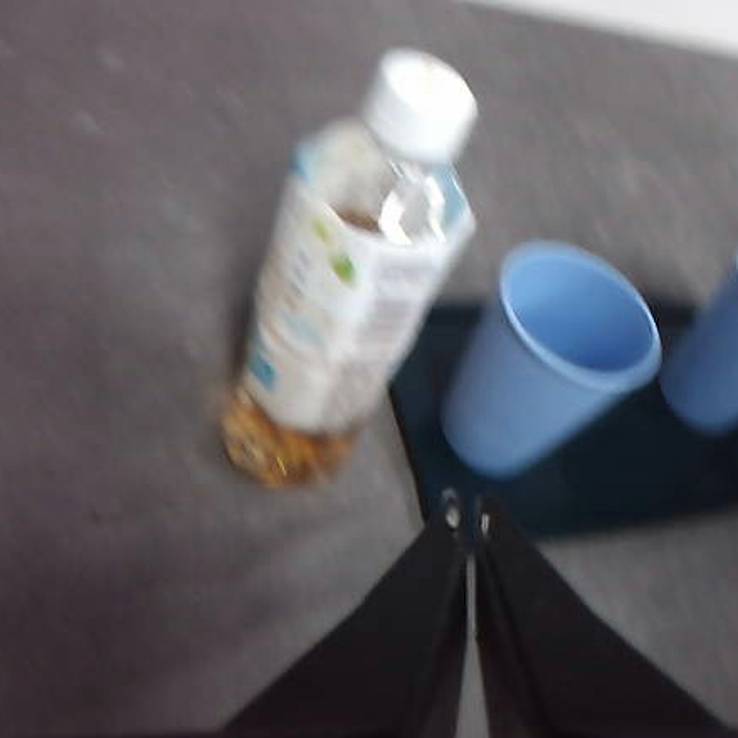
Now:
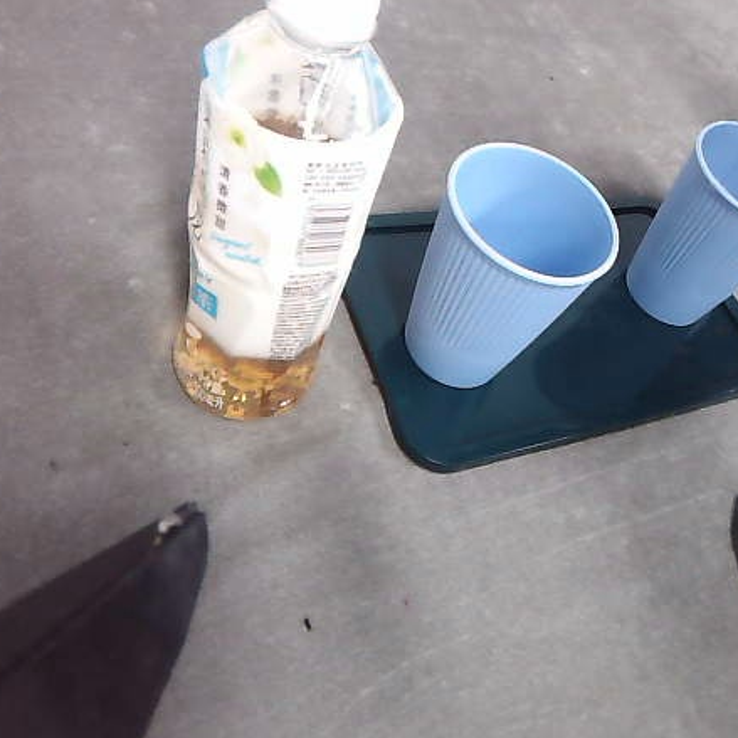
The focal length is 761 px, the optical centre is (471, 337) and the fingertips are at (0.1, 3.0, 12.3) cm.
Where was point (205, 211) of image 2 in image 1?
[277, 292]
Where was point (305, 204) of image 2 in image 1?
[372, 295]
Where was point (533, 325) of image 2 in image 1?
[570, 422]
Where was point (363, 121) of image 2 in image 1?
[435, 226]
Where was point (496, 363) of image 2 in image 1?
[529, 455]
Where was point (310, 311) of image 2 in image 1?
[361, 392]
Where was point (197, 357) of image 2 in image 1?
[245, 424]
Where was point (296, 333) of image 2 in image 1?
[345, 412]
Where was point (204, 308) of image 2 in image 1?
[261, 380]
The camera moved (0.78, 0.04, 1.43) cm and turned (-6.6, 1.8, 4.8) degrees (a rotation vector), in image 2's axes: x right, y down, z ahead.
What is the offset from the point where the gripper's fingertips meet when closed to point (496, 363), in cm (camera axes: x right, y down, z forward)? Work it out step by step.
In image 1: (529, 455)
Lens distortion: small
Corrected for the turn = (529, 455) rotated by (6.6, -1.8, -4.8) degrees = (510, 362)
Disparity in x = 510 − 496 = 14 px
Pixels from centre = 510 − 471 = 39 px
Depth = (focal length × move right − pixels from centre × move ahead) ÷ disparity = (761 × 0.78 − 39 × 1.43) ÷ 14 = (593.58 − 55.77) ÷ 14 = 537.81 ÷ 14 = 38.4 cm
Right of the camera = (x − centre x) × depth ÷ focal length = (496 − 471) × 38.4 ÷ 761 = 1.3 cm
Down from the camera = (y − centre y) × depth ÷ focal length = (363 − 337) × 38.4 ÷ 761 = 1.3 cm
Offset = (right, down, depth) − fingertips = (1.3, 1.3, 38.4) − (0.1, 3.0, 12.3) = (1.2, -1.7, 26.1) cm
Would closing now pinch that exact spot? no
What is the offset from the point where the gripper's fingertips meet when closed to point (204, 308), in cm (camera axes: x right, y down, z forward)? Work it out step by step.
In image 1: (261, 380)
Lens distortion: small
Corrected for the turn = (261, 380) rotated by (6.6, -1.8, -4.8) degrees = (236, 311)
Disparity in x = 236 − 204 = 32 px
Pixels from centre = 236 − 471 = -235 px
Depth = (focal length × move right − pixels from centre × move ahead) ÷ disparity = (761 × 0.78 − (-235) × 1.43) ÷ 32 = (593.58 − (-336.05)) ÷ 32 = 929.63 ÷ 32 = 29.1 cm
Right of the camera = (x − centre x) × depth ÷ focal length = (204 − 471) × 29.1 ÷ 761 = -10.2 cm
Down from the camera = (y − centre y) × depth ÷ focal length = (308 − 337) × 29.1 ÷ 761 = -1.1 cm
Offset = (right, down, depth) − fingertips = (-10.2, -1.1, 29.1) − (0.1, 3.0, 12.3) = (-10.3, -4.1, 16.8) cm
Would closing now pinch that exact spot? no
